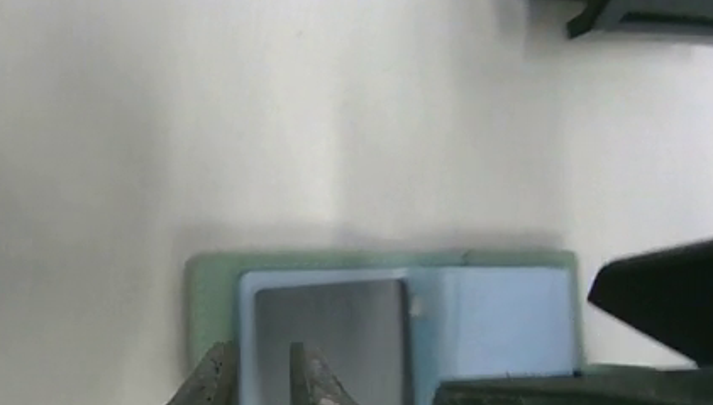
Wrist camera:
measured depth of point x=99, y=278	17.4 centimeters
point x=268, y=16 to point x=447, y=73 dist	7.2 centimeters
foreground pick, point x=447, y=73 vs point x=65, y=24	Point x=65, y=24
point x=524, y=200 depth	27.5 centimeters
point x=358, y=116 camera depth	23.2 centimeters
distance from camera to point x=422, y=336	22.4 centimeters
